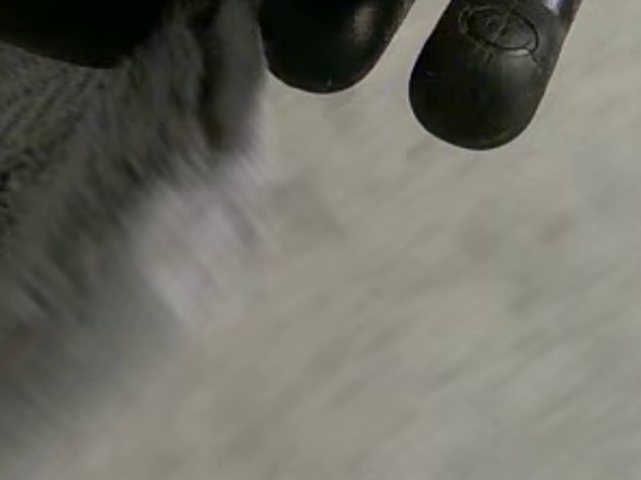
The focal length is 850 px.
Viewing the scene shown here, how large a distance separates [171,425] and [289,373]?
8.2 centimetres

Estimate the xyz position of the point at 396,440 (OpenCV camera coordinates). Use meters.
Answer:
(0.047, 0.127, 0.569)

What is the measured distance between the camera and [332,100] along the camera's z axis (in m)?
0.560

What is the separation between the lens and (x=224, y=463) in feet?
1.818

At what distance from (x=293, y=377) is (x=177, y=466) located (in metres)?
0.093

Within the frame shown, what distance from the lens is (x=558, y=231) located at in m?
0.583

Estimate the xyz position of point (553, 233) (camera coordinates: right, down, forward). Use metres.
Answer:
(0.151, -0.006, 0.582)

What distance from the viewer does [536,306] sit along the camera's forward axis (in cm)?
58.1

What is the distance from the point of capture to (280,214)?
556 millimetres

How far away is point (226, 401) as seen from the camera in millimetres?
554

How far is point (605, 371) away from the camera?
58.9cm

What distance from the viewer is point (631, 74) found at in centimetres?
58.9

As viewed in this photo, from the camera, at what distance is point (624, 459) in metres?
0.591

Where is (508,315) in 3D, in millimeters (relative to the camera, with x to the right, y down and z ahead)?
(120, 47, 578)

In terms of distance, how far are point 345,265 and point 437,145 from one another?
0.329 feet
